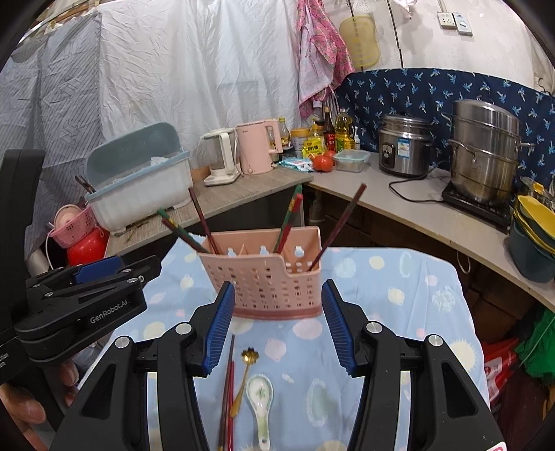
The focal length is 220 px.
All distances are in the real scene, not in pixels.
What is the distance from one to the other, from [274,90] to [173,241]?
0.93m

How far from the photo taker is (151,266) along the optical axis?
6.13 inches

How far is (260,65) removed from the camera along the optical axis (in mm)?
926

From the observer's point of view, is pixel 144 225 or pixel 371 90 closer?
pixel 144 225

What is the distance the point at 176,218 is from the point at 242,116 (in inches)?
25.87

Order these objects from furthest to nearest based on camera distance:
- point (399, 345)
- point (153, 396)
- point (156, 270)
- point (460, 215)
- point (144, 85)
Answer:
point (144, 85)
point (460, 215)
point (153, 396)
point (156, 270)
point (399, 345)

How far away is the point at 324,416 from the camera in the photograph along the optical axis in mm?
198

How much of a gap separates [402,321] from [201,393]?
34.7cm

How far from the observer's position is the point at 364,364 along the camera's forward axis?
0.198 ft

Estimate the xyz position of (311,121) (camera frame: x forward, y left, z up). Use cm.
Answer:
(123.0, -20.8, 64.8)

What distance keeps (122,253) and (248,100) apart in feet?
2.99

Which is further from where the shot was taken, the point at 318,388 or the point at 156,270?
the point at 318,388

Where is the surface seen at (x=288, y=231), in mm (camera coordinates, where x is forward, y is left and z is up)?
(266, -14, -8)

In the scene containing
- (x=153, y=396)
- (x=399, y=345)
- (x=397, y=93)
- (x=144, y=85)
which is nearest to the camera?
(x=399, y=345)

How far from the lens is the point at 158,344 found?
0.204ft

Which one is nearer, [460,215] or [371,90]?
[460,215]

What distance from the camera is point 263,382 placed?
0.25 meters

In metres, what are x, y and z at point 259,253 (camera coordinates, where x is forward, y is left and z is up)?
(0.371, 0.031, -0.048)

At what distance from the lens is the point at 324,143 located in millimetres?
1036

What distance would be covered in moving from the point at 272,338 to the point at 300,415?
143 millimetres

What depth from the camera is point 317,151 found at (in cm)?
102.6

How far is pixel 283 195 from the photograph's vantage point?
100.2 cm

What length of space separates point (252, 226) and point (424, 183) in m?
0.90
